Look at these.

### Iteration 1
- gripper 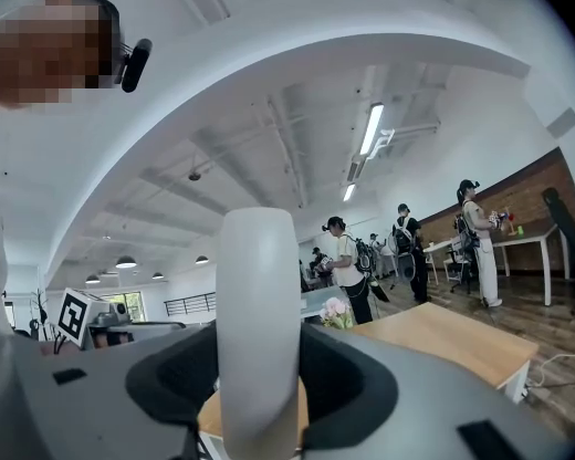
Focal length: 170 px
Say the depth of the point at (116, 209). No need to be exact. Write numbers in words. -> two hundred eighty-six centimetres
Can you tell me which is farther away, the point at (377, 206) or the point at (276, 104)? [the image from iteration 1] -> the point at (377, 206)
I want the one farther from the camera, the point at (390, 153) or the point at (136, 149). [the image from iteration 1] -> the point at (390, 153)

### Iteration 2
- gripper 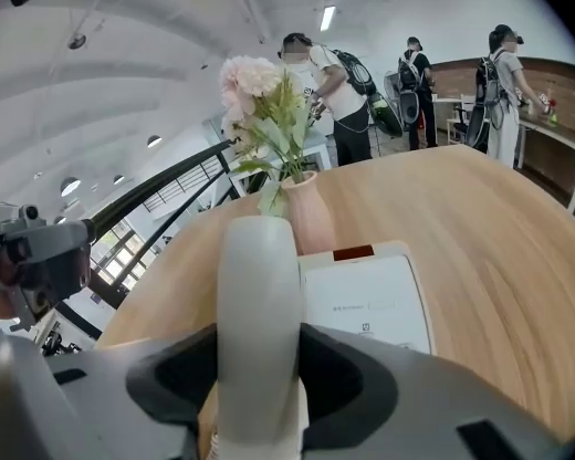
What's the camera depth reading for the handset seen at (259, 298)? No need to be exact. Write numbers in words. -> nine centimetres
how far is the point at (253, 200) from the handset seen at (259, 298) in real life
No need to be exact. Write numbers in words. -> fifty-four centimetres
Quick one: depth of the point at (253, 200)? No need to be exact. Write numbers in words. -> fifty-nine centimetres
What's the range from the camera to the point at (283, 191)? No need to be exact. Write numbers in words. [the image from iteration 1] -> five hundred thirty-four centimetres
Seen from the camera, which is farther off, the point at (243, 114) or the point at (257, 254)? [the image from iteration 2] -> the point at (243, 114)
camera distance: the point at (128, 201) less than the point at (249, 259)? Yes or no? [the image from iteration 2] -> no
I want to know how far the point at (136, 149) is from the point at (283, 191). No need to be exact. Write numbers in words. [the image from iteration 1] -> four hundred sixty-nine centimetres
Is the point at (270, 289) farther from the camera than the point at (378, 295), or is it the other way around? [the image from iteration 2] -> the point at (378, 295)
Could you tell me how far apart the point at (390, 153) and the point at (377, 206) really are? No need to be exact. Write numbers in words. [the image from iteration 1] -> two hundred seventy-two centimetres
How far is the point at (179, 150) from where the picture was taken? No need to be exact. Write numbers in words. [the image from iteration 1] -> two hundred fifty-four centimetres
